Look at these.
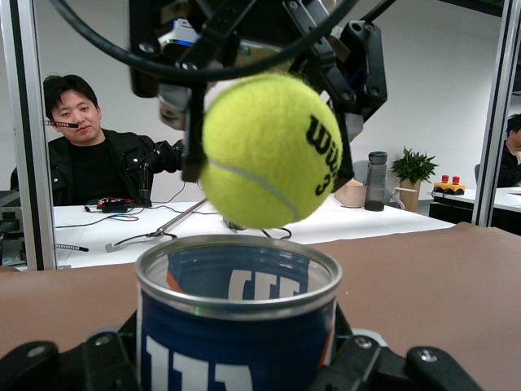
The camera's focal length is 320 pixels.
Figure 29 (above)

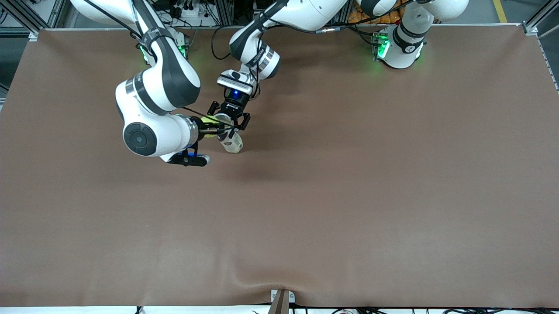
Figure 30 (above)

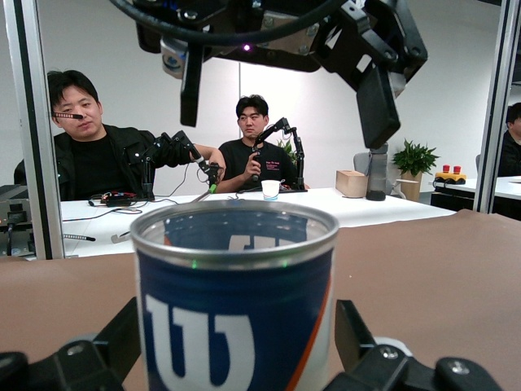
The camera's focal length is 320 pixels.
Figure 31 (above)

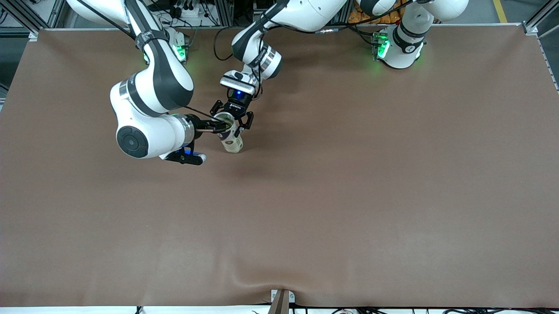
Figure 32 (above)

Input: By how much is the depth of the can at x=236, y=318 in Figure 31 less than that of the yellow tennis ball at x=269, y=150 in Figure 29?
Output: 0.045 meters
